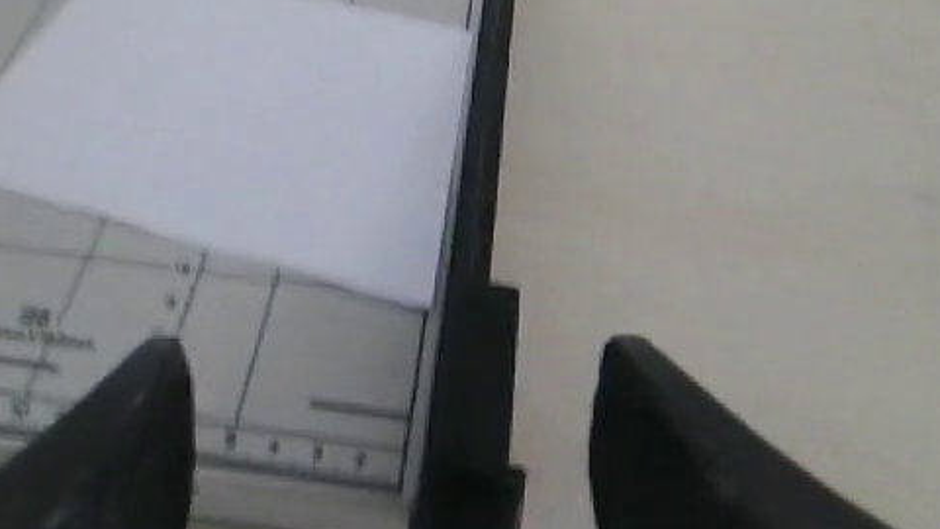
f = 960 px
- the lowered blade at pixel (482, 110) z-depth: 0.278m
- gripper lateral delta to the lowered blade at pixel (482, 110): 0.026m to the right
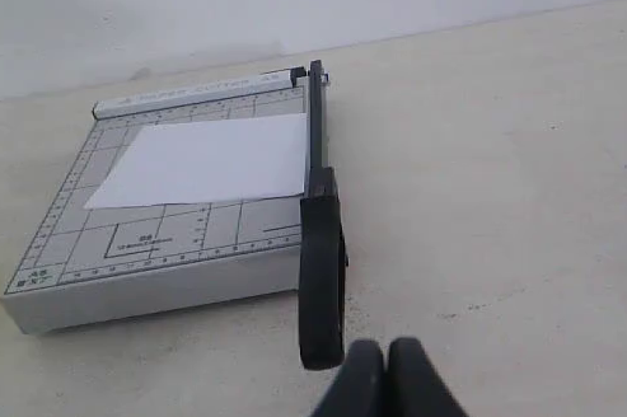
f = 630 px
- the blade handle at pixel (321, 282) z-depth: 0.291m
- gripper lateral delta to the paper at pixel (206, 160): 0.122m to the left
